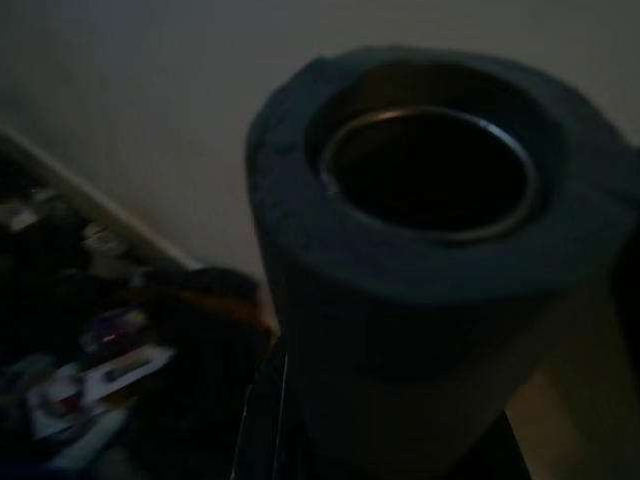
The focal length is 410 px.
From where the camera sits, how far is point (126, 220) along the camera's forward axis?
854 mm

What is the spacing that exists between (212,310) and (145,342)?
13.8 centimetres

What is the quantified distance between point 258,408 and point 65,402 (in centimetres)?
77.9

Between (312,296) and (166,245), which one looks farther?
(166,245)

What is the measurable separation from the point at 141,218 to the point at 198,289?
0.702 ft

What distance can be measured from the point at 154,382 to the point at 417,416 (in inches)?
30.32

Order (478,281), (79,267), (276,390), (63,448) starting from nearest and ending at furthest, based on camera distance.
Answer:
(478,281)
(276,390)
(63,448)
(79,267)

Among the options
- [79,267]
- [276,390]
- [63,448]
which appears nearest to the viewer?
[276,390]

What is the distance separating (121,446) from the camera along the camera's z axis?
2.220ft

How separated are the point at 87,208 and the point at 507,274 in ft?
3.29

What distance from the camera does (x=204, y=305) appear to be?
2.474ft

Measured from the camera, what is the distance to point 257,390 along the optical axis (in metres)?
0.07

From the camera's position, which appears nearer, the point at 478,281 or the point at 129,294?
the point at 478,281

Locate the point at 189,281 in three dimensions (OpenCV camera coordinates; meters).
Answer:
(-0.243, 0.078, 0.761)

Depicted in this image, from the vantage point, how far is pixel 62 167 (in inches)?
34.38

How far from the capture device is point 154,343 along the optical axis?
0.75 meters

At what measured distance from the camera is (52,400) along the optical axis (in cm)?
67.5

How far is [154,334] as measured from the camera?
2.510 feet

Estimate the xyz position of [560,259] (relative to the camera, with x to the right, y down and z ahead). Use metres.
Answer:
(0.021, 0.002, 0.035)

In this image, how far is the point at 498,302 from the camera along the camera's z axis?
0.03 meters

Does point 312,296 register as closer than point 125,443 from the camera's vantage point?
Yes

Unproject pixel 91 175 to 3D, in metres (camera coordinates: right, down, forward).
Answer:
(-0.469, -0.133, 0.838)

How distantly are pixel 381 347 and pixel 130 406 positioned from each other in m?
0.79
